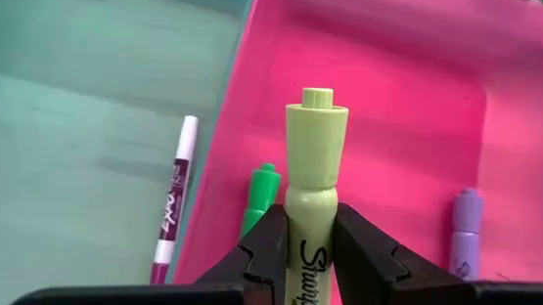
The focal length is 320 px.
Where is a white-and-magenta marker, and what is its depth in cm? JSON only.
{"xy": [173, 211], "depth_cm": 18.5}
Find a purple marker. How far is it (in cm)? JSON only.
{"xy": [466, 235], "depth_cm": 19.7}
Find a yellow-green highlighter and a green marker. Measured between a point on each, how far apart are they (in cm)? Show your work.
Yellow-green highlighter: pixel (311, 172), depth: about 9.2 cm
Green marker: pixel (259, 197), depth: about 18.7 cm
Difference in the image plane: about 2.7 cm
Depth difference = 18.7 - 9.2 = 9.5 cm
Straight-line distance = sqrt(difference in the image plane^2 + depth difference^2) = sqrt(2.7^2 + 9.5^2) = 9.9 cm
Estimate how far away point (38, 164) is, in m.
0.190
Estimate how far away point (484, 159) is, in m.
0.222
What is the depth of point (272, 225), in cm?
8.7
